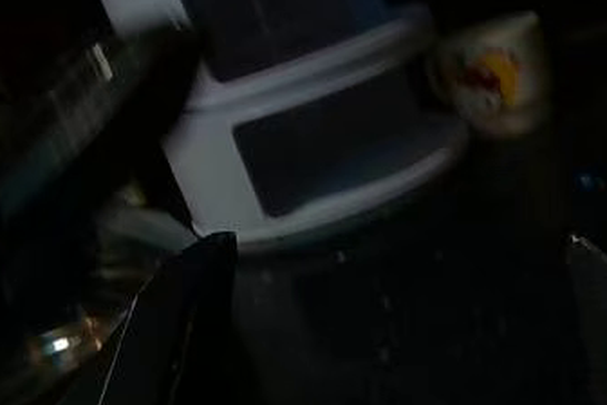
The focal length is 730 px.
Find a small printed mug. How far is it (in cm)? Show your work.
Location: (495, 73)
Edges: (443, 94), (548, 68)
Size in the image = sqrt((548 - 443)^2 + (94 - 68)^2) = 108 px
Physical size: about 8.2 cm
Distance = focal length * physical size / size in the image = 730 * 8.2 / 108 = 55.4 cm
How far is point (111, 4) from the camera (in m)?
0.508
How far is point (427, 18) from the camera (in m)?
0.539
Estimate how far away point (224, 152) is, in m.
0.506
